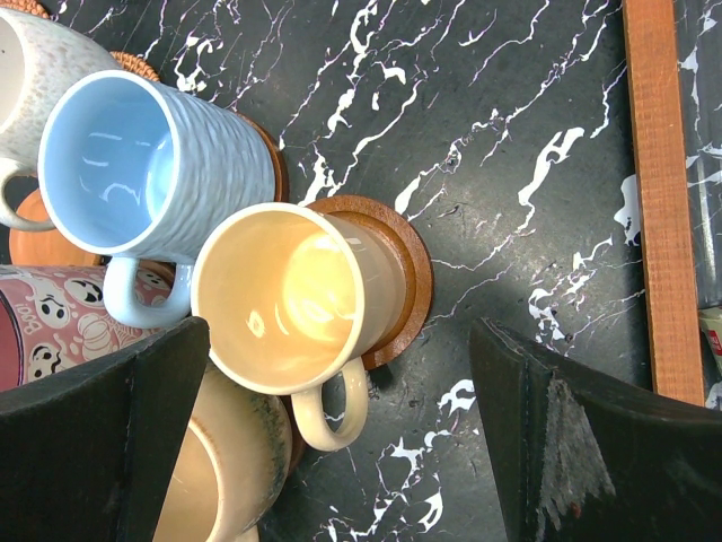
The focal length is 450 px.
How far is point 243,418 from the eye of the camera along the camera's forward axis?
22.7 centimetres

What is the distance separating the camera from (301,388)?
0.183m

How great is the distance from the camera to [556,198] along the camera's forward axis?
0.252 meters

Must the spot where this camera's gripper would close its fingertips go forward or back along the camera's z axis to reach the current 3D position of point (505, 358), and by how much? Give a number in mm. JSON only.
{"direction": "back", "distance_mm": 36}

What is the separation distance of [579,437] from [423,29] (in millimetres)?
262

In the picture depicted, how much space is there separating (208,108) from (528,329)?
218mm

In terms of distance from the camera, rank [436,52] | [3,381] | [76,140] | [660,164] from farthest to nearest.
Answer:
[436,52]
[76,140]
[660,164]
[3,381]

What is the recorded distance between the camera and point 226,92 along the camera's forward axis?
307 millimetres

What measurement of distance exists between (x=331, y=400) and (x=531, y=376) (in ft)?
0.680

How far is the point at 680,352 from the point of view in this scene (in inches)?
8.46

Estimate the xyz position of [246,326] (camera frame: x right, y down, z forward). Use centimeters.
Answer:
(-5.9, 2.6, 22.5)

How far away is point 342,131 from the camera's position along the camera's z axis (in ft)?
0.936

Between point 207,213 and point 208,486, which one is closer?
point 207,213

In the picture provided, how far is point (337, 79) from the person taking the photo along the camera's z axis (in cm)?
28.5

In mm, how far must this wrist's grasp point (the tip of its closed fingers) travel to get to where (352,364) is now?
81

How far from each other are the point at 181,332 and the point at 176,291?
6.70 inches

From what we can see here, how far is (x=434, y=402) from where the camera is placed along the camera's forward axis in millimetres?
272

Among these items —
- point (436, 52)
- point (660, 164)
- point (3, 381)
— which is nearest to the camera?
point (3, 381)

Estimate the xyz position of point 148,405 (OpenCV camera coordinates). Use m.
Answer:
(-0.050, 0.031, 0.104)

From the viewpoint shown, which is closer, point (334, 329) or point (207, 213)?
point (207, 213)

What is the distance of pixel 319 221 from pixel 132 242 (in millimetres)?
101

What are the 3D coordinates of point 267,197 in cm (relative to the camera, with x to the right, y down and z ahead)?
(-5.8, -4.8, 27.4)

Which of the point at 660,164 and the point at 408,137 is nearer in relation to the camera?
the point at 660,164

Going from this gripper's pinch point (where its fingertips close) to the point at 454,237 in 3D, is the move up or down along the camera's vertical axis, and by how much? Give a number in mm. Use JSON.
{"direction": "up", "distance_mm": 39}

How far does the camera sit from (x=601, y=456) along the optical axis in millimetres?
71

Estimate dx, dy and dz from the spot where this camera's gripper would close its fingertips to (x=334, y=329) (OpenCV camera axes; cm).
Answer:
(-0.9, 1.6, 12.4)

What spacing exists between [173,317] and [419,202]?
0.541ft
